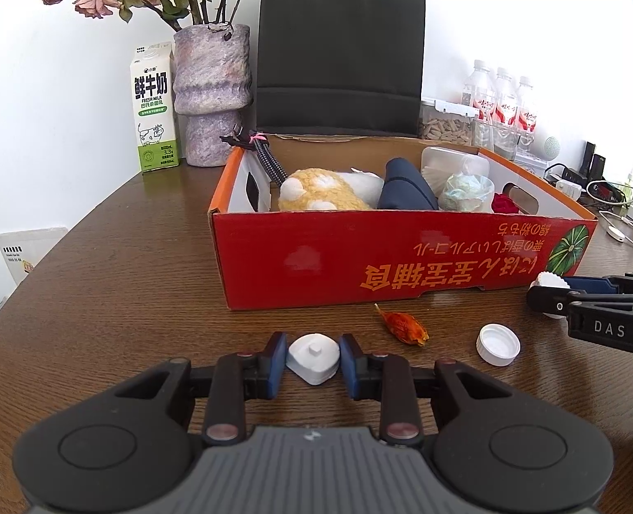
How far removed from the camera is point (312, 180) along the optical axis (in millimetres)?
241

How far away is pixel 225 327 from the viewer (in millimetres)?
184

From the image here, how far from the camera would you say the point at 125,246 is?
26.3 cm

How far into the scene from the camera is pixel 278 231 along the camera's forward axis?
163 mm

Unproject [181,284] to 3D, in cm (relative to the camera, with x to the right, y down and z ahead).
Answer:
(-10.3, 2.0, 21.9)

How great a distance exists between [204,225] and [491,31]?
0.655 m

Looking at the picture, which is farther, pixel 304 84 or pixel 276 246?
pixel 304 84

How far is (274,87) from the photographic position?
413mm

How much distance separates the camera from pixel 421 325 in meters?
0.175

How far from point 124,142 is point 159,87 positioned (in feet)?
0.645

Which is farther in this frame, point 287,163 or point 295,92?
point 295,92

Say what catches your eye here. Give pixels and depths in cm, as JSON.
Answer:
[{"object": "yellow plush toy", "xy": [320, 193], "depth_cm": 23.3}, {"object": "purple vase", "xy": [211, 94], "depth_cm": 39.9}, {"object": "milk carton", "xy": [154, 115], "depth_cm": 42.9}, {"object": "upturned white bottle cap", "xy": [498, 344], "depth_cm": 16.2}, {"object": "navy pouch", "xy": [403, 189], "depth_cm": 22.5}, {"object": "orange dried flower", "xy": [403, 327], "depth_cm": 17.4}]

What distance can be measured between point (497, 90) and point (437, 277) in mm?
519

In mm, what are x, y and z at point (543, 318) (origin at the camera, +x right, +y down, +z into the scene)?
(181, 47, 191)

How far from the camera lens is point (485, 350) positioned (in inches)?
6.21

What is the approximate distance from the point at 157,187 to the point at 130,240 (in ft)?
0.534

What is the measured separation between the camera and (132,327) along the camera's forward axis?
178 millimetres

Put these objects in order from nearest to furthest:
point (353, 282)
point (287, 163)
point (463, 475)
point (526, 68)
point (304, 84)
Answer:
point (463, 475) < point (353, 282) < point (287, 163) < point (304, 84) < point (526, 68)
